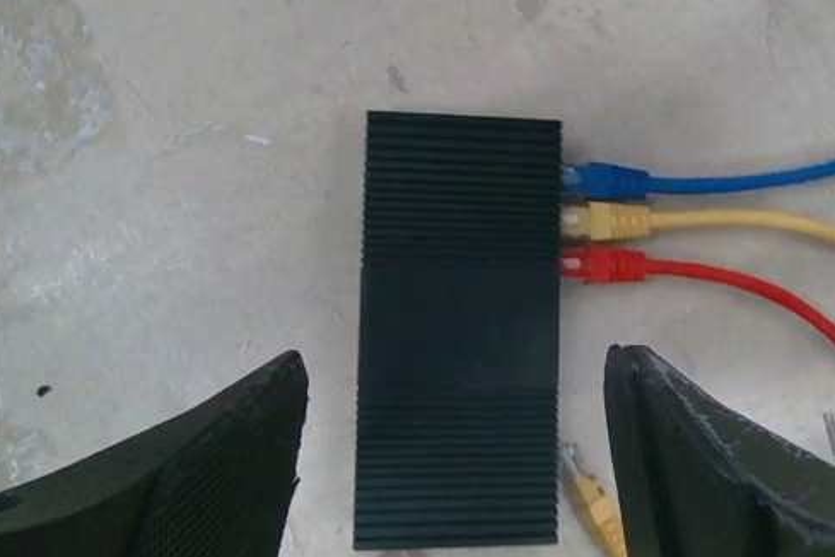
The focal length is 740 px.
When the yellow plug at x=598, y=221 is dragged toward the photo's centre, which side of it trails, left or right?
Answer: right
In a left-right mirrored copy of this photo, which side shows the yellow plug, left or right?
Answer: left
